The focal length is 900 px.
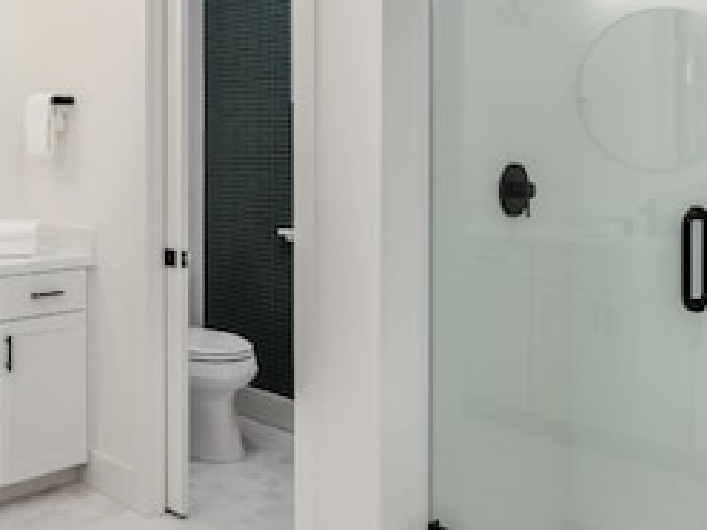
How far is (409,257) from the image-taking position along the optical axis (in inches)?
96.2

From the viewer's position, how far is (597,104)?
242cm

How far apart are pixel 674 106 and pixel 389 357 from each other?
932 millimetres

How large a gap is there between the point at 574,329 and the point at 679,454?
0.39 metres

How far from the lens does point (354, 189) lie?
2.37 metres

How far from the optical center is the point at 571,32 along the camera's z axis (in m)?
2.40

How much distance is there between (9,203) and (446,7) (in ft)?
6.55

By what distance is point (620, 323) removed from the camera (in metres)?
2.48

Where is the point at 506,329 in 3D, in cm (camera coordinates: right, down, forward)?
(40, 16, 256)

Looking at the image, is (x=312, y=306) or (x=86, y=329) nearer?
(x=312, y=306)

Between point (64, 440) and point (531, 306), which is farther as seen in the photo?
point (64, 440)

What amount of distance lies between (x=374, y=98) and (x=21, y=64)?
183cm

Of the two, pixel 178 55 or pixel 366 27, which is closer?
pixel 366 27

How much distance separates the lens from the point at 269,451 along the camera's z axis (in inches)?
151

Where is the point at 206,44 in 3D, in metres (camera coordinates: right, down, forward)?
(-0.70, -1.05, 4.14)

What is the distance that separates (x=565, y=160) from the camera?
8.12ft

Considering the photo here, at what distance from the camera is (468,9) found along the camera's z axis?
242 cm

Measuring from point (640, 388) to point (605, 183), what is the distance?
53cm

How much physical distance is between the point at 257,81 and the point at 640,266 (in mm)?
2029

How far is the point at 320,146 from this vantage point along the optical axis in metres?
2.44

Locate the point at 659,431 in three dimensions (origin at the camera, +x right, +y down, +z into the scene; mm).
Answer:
(741, 400, 2429)
